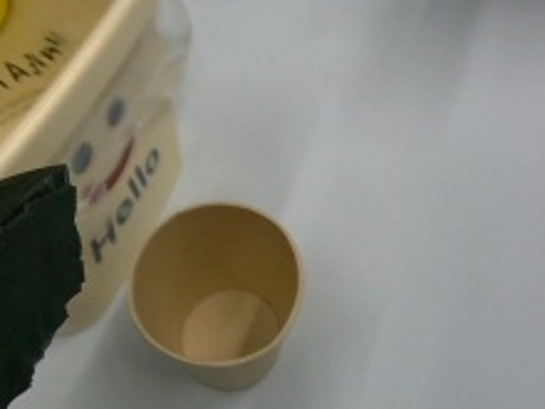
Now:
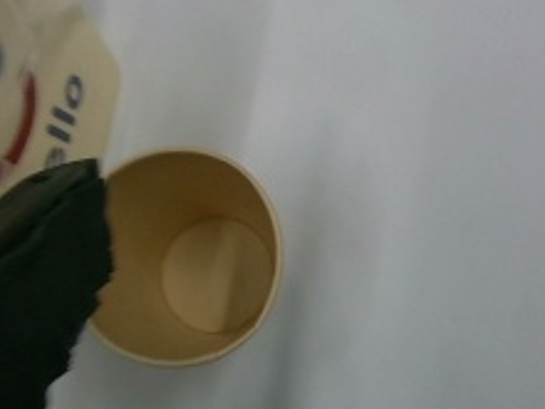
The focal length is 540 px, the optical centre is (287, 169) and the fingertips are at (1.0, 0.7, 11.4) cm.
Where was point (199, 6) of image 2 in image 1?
[255, 128]
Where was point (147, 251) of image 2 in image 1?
[178, 300]
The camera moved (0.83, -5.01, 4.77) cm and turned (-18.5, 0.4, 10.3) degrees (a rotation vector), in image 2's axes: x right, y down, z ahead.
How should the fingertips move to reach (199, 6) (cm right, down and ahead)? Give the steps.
Match in image 1: (255, 128)
Lens distortion: small
With the camera's turn undone = (255, 128) rotated by (18.5, -0.4, -10.3) degrees = (225, -50)
Shift in y = -50 − 6 = -56 px
Pixels from centre = -50 − 169 = -219 px
Depth = (focal length × move down − pixels from centre × move ahead) / shift = (540 × (-5.01) − (-219) × 4.77) / (-56) = (-2705.4 − (-1044.63)) / (-56) = -1660.77 / (-56) = 29.7 cm
Right of the camera = (x − centre x) × depth / focal length = (199 − 287) × 29.7 / 540 = -4.8 cm
Down from the camera = (y − centre y) × depth / focal length = (6 − 169) × 29.7 / 540 = -9.0 cm
Offset = (right, down, depth) − fingertips = (-4.8, -9.0, 29.7) − (1.0, 0.7, 11.4) = (-5.8, -9.7, 18.3) cm
Is that point where the fingertips would close? no
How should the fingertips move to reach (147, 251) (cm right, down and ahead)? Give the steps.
Match in image 1: (178, 300)
Lens distortion: small
With the camera's turn undone = (178, 300) rotated by (18.5, -0.4, -10.3) degrees = (186, 141)
Shift in y = 141 − 251 = -110 px
Pixels from centre = 141 − 169 = -28 px
Depth = (focal length × move down − pixels from centre × move ahead) / shift = (540 × (-5.01) − (-28) × 4.77) / (-110) = (-2705.4 − (-133.56)) / (-110) = -2571.84 / (-110) = 23.4 cm
Right of the camera = (x − centre x) × depth / focal length = (147 − 287) × 23.4 / 540 = -6.1 cm
Down from the camera = (y − centre y) × depth / focal length = (251 − 169) × 23.4 / 540 = 3.6 cm
Offset = (right, down, depth) − fingertips = (-6.1, 3.6, 23.4) − (1.0, 0.7, 11.4) = (-7.1, 2.9, 12.0) cm
Is that point where the fingertips would close? no
